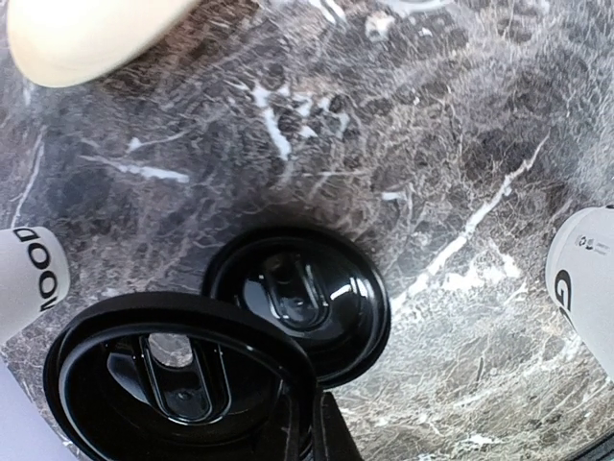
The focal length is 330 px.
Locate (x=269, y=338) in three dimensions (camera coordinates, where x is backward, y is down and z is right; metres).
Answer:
(-0.079, 0.027, -0.007)

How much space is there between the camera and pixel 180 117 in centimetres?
15.9

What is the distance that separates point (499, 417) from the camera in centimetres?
16.1

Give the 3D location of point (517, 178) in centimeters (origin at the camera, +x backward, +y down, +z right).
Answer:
(-13.3, -2.6, 10.5)

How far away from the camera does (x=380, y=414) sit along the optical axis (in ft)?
0.573

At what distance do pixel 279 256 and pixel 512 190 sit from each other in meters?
0.117

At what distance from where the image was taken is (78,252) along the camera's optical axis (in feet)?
0.635

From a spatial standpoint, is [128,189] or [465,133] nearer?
[465,133]

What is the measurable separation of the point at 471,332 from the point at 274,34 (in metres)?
0.183

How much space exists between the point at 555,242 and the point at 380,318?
10.0cm

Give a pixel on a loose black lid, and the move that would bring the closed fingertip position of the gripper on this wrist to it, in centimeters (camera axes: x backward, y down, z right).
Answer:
(173, 376), offset (-0.1, -0.8, -4.3)

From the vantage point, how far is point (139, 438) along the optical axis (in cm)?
9.7

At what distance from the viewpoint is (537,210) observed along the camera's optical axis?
0.440 ft

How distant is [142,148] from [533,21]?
0.727 ft

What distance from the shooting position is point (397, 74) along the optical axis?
0.135m

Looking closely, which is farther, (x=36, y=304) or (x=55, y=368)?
(x=36, y=304)

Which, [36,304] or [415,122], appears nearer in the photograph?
[415,122]

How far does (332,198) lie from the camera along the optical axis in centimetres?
15.3
